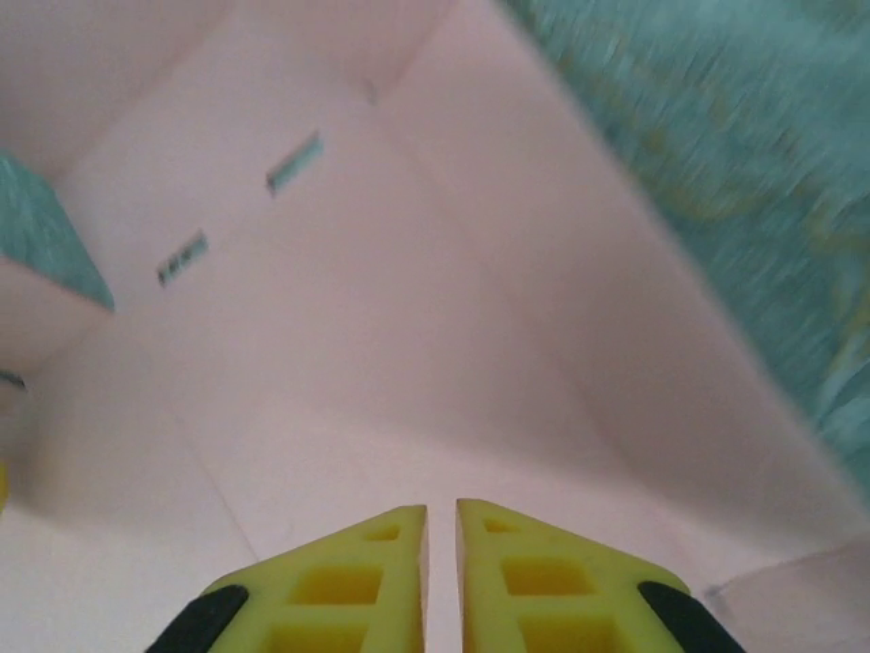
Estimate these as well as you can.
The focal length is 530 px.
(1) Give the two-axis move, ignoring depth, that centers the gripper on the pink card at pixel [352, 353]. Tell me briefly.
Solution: Approximately 0.9 inches to the left and 0.2 inches up.
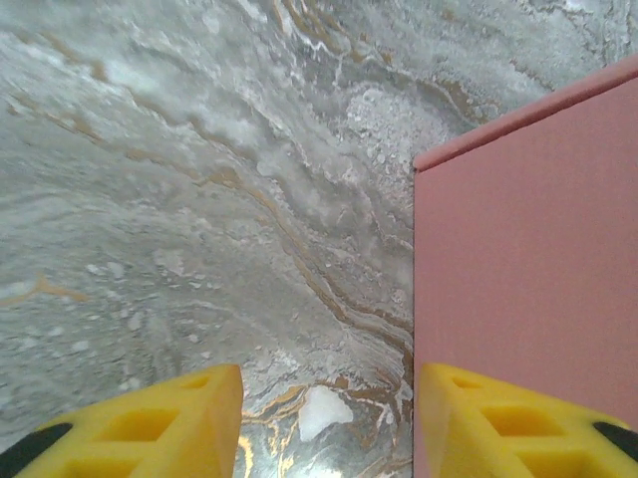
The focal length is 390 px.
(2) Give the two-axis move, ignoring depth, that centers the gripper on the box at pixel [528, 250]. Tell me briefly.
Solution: Approximately 2.3 inches to the right and 0.8 inches up.
